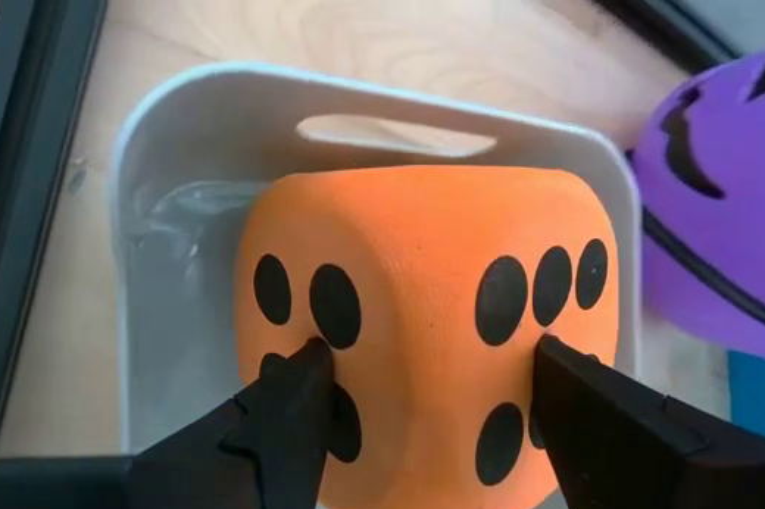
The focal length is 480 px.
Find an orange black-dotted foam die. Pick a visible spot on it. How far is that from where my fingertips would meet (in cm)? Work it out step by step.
Where the fingertips would meet: pixel (427, 353), depth ~ 11.0 cm
Orange black-dotted foam die: pixel (424, 264), depth ~ 8.4 cm
Ahead = object depth - fingertip depth = 8.4 - 11.0 = -2.6 cm
Right of the fingertips ~ -0.3 cm
Down from the fingertips ~ -2.0 cm
Total distance = sqrt(ahead**2 + right**2 + down**2) = sqrt((-2.6)**2 + (-0.3)**2 + (-2.0)**2) = 3.3 cm
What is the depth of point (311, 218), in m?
0.098
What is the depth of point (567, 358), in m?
0.091
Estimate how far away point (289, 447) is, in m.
0.071
